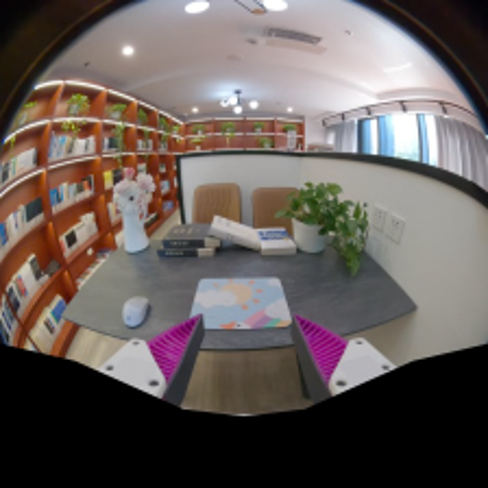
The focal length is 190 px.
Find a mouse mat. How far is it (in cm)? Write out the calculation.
Position in the image: (240, 303)
Opposite edges: (192, 305), (286, 301)
Apparent size = sqrt((286 - 192)^2 + (305 - 301)^2) = 94 px
Physical size ≈ 25.9 cm
Depth = focal length * physical size / apparent size = 190 * 25.9 / 94 = 52.4 cm
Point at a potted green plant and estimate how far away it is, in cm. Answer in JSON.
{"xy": [332, 218], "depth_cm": 64.3}
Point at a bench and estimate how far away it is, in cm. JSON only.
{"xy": [349, 295], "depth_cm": 51.0}
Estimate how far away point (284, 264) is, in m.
0.69
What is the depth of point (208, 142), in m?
4.33
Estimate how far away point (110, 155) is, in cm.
164.1
